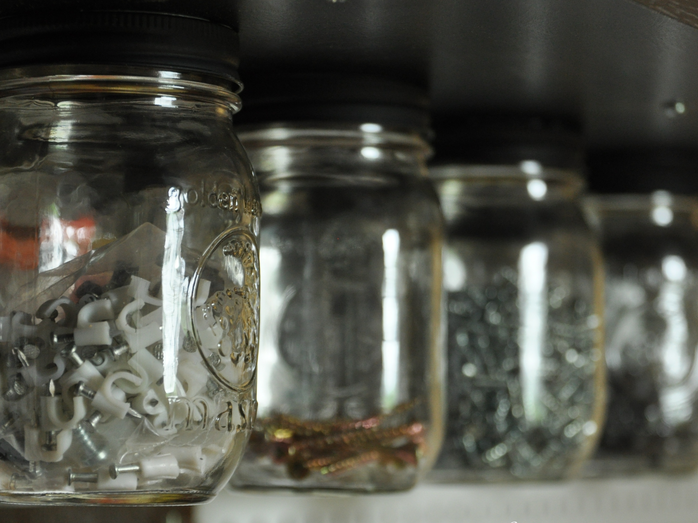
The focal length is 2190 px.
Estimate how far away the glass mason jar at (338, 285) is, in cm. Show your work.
Edges: (347, 127), (335, 490)
True span ~ 11.9 cm
Span in the image = sqrt((347 - 335)**2 + (490 - 127)**2) = 363 px
Depth = focal length * true span / span in the image = 2190 * 11.9 / 363 = 71.8 cm
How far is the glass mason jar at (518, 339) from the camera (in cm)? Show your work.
Edges: (526, 160), (528, 478)
True span ~ 11.5 cm
Span in the image = sqrt((528 - 526)**2 + (478 - 160)**2) = 318 px
Depth = focal length * true span / span in the image = 2190 * 11.5 / 318 = 79.2 cm
